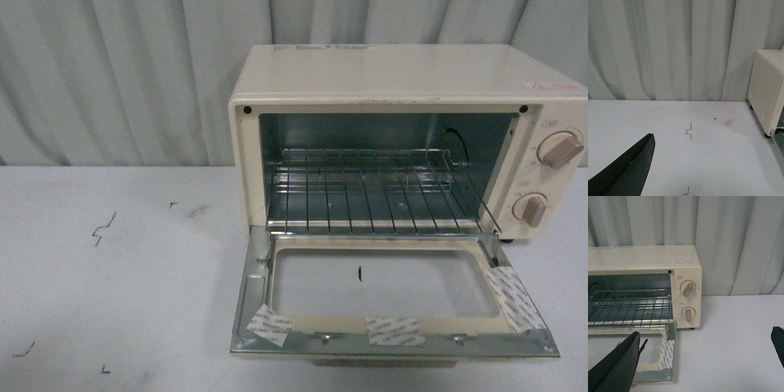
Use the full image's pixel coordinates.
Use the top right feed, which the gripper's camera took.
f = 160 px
Along the tool axis, the oven seen at column 772, row 81 sits beyond the tool tip by eleven inches.
Lining my fingers up with the oven seen at column 772, row 81 takes a sideways move of six inches right.
